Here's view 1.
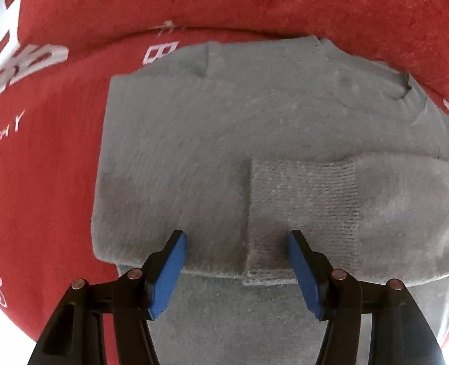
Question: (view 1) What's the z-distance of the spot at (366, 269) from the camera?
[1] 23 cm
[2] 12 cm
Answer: 2

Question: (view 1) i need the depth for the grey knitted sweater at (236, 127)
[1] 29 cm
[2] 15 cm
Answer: 2

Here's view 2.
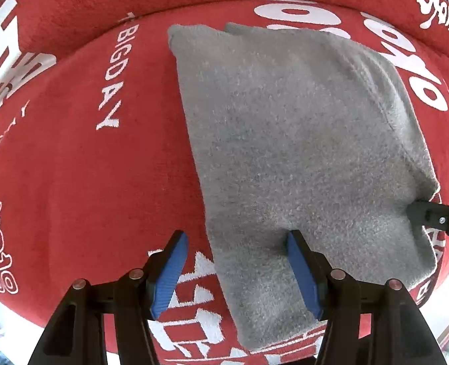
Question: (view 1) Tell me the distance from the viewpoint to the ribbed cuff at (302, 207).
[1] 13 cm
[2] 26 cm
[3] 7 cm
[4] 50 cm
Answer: 1

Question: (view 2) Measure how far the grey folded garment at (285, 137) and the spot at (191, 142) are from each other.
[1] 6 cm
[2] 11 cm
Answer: 1

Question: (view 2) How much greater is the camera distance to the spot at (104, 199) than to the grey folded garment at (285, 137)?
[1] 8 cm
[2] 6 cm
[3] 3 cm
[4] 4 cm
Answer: 2

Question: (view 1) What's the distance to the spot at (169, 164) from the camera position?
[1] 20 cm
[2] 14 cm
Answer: 2

